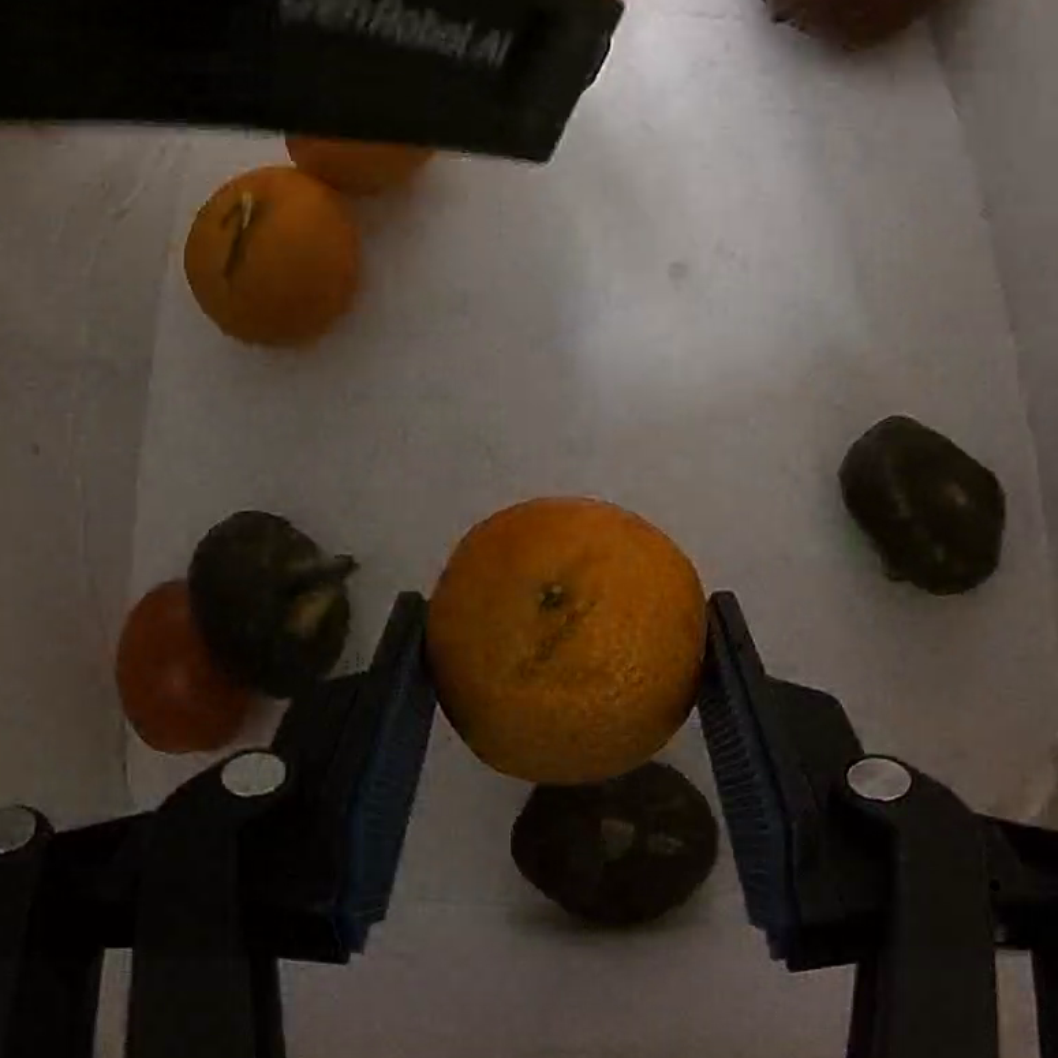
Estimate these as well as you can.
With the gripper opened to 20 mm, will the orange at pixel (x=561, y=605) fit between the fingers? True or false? False.
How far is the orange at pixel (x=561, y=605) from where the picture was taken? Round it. 10 cm.
